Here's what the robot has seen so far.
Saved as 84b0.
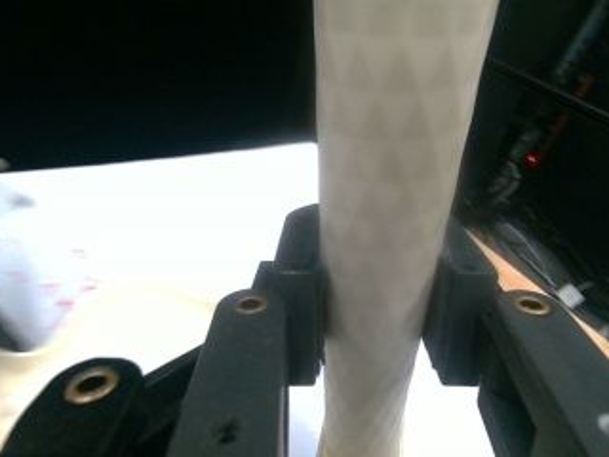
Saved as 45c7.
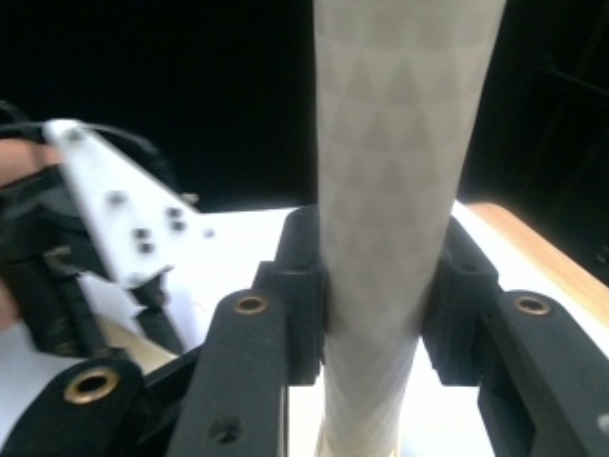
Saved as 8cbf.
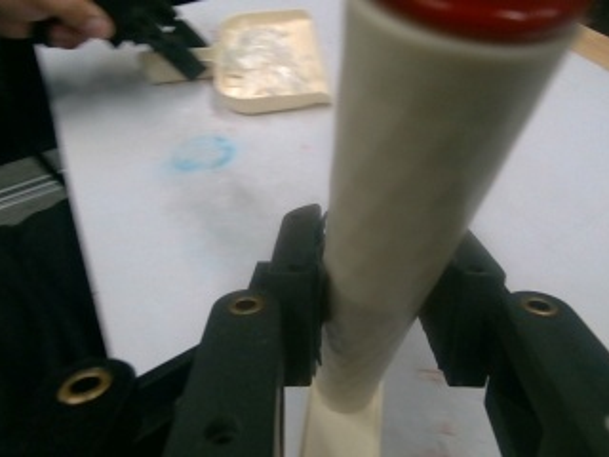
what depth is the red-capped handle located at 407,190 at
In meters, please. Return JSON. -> {"answer_m": 0.059}
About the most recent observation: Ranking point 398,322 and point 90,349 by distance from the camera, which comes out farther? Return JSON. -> {"answer": "point 90,349"}
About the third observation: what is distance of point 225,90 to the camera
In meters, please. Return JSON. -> {"answer_m": 0.389}
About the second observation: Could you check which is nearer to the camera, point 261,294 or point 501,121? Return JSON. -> {"answer": "point 261,294"}
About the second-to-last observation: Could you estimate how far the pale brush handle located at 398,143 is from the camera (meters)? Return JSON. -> {"answer_m": 0.059}
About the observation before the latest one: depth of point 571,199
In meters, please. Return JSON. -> {"answer_m": 1.247}
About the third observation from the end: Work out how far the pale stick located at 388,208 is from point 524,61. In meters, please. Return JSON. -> {"answer_m": 1.753}
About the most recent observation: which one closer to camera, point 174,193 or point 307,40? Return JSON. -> {"answer": "point 174,193"}
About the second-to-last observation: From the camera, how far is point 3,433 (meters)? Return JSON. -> {"answer_m": 0.239}
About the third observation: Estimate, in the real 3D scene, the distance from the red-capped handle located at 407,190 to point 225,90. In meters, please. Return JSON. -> {"answer_m": 0.363}
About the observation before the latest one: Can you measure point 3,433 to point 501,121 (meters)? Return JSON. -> {"answer_m": 1.381}
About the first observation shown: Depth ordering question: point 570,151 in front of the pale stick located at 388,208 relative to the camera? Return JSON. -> {"answer": false}
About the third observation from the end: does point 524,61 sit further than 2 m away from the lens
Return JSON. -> {"answer": false}
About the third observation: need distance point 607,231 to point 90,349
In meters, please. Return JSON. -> {"answer_m": 0.385}
